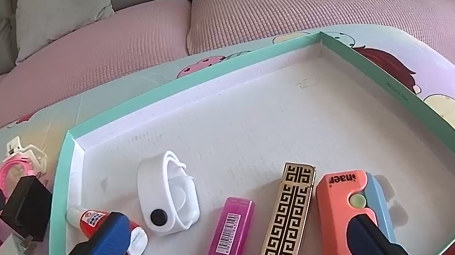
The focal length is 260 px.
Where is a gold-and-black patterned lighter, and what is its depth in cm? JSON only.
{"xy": [285, 227], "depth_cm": 13.8}
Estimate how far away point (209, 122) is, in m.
0.234
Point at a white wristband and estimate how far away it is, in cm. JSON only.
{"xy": [168, 193], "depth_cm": 13.6}
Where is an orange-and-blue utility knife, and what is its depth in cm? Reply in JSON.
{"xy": [343, 213], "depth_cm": 13.1}
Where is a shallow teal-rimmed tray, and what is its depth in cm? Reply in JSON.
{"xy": [191, 79], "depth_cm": 24.6}
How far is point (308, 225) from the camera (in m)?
0.149
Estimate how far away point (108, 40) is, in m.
0.496
